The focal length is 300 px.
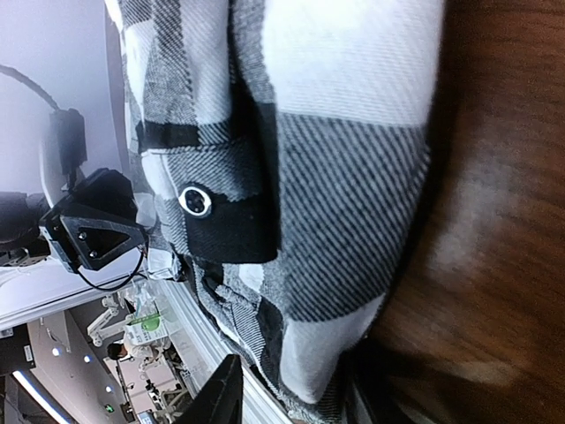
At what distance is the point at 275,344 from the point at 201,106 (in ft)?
0.296

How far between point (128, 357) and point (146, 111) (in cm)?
420.4

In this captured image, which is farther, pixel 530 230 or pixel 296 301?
pixel 296 301

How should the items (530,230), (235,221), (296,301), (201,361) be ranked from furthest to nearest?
(201,361)
(235,221)
(296,301)
(530,230)

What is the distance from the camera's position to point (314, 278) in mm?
61

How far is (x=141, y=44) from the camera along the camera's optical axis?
7.4cm

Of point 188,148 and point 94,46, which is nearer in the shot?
point 188,148

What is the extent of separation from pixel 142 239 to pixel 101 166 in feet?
1.739

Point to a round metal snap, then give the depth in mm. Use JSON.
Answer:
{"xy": [194, 201], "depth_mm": 90}

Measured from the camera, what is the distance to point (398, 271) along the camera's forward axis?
0.067 metres

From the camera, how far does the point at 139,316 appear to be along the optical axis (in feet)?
2.811

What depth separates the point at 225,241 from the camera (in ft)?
0.307

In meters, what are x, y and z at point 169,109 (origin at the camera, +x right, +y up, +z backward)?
(-0.033, 0.028, -0.076)

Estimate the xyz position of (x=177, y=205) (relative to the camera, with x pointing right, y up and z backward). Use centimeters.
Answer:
(-3.6, 0.2, -9.6)

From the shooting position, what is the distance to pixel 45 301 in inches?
24.15

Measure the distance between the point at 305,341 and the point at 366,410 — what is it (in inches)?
0.95

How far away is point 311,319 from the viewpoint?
0.066m

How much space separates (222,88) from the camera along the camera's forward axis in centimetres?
7.1
